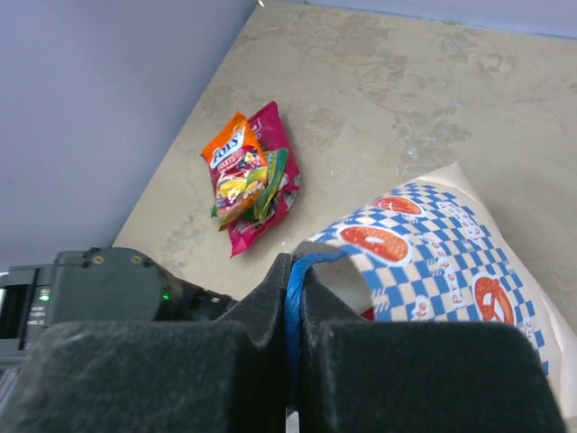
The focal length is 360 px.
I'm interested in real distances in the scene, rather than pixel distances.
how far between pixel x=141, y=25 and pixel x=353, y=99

46.1 cm

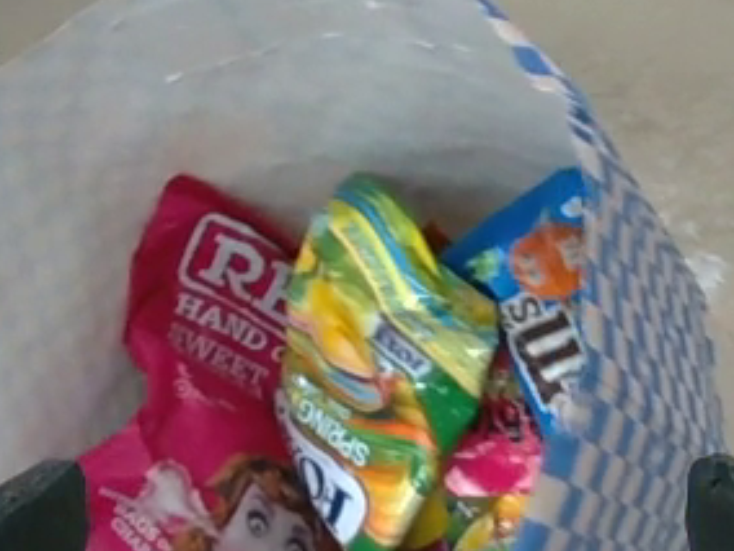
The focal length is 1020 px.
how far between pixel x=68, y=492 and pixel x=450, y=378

26.5 cm

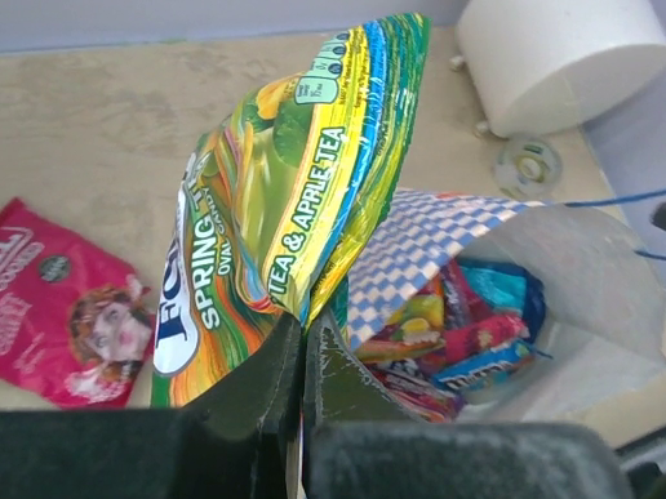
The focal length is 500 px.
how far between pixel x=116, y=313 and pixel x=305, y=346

45.6 cm

